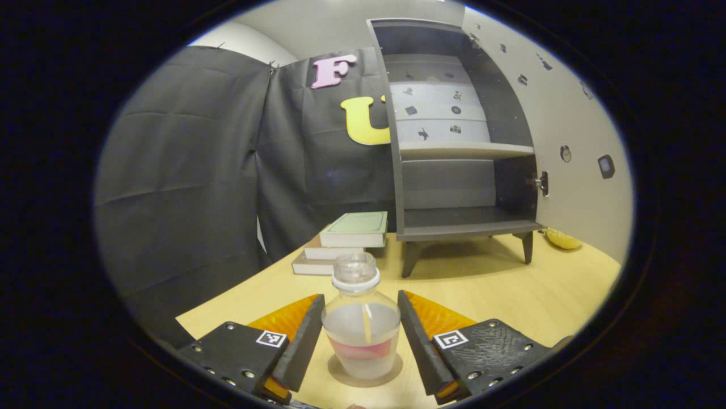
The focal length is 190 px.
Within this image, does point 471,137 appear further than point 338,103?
No

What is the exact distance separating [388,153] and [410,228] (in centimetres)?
49.5

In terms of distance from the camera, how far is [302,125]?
2.817 feet

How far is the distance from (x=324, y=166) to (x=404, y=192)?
0.426 metres

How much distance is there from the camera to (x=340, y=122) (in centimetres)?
83.3

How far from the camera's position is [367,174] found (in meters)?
0.823

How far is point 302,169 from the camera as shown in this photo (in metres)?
0.899

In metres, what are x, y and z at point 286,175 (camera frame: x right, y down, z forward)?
(-0.404, -0.188, 0.898)

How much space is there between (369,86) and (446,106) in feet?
1.595

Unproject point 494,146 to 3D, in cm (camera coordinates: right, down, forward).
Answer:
(31.8, -16.2, 32.4)

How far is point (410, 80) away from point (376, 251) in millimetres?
822

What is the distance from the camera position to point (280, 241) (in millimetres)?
982

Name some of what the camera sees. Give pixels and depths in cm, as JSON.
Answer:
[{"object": "wooden worktop", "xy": [499, 289], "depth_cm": 28.8}, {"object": "bottle", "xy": [361, 335], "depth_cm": 9.3}]

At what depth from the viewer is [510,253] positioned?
17.24 inches

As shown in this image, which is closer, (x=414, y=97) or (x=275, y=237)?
(x=414, y=97)

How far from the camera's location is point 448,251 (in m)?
0.551

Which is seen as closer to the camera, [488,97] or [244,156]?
[488,97]

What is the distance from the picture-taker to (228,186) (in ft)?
2.406
